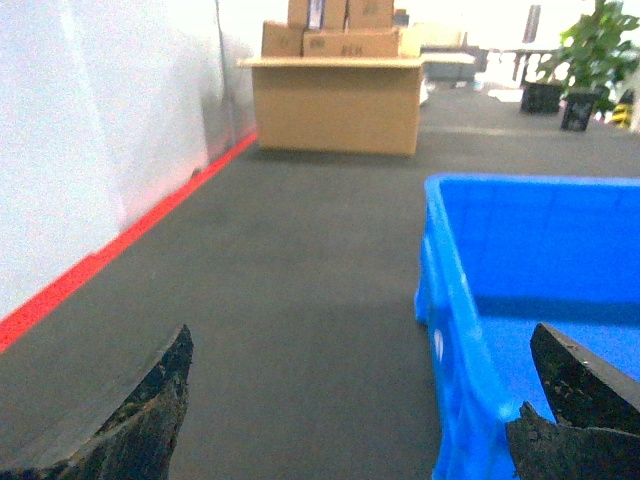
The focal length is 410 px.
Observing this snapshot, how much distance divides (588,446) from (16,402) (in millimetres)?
501

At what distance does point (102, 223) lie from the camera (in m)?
0.718

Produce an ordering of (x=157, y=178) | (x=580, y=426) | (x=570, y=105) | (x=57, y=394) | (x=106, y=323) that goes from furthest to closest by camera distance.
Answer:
(x=570, y=105), (x=157, y=178), (x=106, y=323), (x=57, y=394), (x=580, y=426)

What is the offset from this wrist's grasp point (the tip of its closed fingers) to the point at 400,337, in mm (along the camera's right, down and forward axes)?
(76, 81, 375)

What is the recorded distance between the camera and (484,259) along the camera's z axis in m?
0.492

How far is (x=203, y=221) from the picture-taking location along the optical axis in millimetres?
772

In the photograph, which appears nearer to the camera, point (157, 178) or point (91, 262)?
point (91, 262)

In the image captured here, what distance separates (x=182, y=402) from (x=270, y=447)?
0.304 m

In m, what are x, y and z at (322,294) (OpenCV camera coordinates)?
(-0.008, 0.062, 0.554)

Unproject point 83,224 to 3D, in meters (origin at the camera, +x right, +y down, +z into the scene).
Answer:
(-0.410, -0.042, 0.674)

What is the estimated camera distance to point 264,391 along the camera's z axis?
40.8cm

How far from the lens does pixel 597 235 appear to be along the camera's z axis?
46.2cm

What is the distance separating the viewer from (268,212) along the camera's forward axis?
80.8cm

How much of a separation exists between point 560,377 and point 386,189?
2.797 ft

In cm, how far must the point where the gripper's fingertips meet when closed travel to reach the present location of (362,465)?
28.8

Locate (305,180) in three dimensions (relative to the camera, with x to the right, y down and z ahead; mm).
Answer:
(-55, -165, 965)

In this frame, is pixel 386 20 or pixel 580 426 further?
pixel 386 20

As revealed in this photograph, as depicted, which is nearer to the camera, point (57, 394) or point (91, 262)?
point (57, 394)

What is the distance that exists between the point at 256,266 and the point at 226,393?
249 mm

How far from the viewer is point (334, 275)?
600mm

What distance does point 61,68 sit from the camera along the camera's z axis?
23.71 inches

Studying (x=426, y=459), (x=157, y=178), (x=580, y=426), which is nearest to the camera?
(x=580, y=426)

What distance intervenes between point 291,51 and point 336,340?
913 millimetres

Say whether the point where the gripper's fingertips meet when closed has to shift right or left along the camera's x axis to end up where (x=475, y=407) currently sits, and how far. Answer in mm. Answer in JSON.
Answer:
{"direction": "right", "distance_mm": 67}

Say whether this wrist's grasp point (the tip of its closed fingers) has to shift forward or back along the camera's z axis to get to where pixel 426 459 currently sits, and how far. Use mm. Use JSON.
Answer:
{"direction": "forward", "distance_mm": 243}

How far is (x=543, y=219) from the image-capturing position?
0.459m

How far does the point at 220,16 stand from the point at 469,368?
119.4 centimetres
